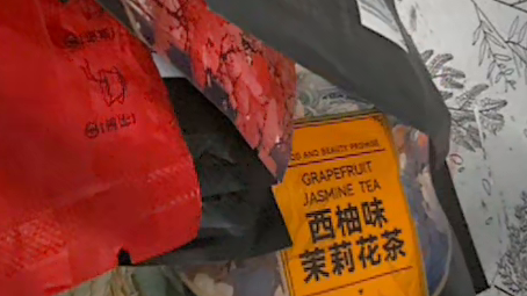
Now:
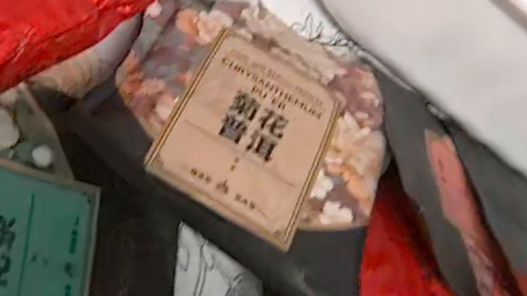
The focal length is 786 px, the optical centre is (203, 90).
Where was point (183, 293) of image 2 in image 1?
out of view
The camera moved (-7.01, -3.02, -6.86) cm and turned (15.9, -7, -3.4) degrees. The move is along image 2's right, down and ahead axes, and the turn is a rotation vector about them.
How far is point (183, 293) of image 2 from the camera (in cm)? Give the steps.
Same point in image 1: out of view, so can't triangulate
Depth ≈ 19.2 cm
